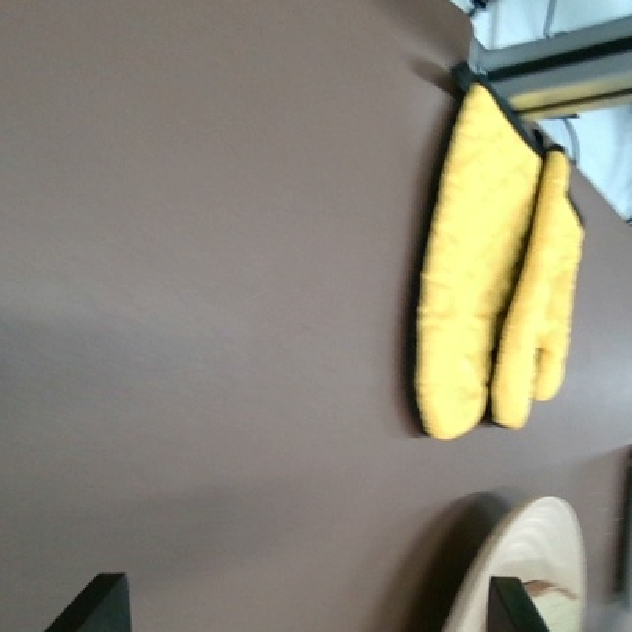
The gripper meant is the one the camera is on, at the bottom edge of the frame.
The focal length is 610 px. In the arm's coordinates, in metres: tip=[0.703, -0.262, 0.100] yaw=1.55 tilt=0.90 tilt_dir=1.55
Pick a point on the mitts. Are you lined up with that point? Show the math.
Mitts: at (491, 305)
Spot straight below the gripper: (104, 534)
Gap right in the picture ~ 0.293 m
Gap up in the picture ~ 0.091 m
Picture right, in the arm's axes = (cos(yaw), sin(yaw)) = (cos(1.55), sin(1.55)) = (0.021, 1.000)
Picture up, in the arm's axes = (-sin(yaw), cos(yaw)) = (-1.000, 0.021)
Move = gap right * picture right + gap up * picture up = 0.293 * (0.021, 1.000) + 0.091 * (-1.000, 0.021) = (-0.085, 0.295) m
Target = tip + move = (0.703, -0.262) + (-0.085, 0.295) = (0.618, 0.033) m
Distance to move = sqrt((-0.085)**2 + 0.295**2) = 0.307 m
Lined up (within 0.02 m)? 0.307 >= 0.02, so no
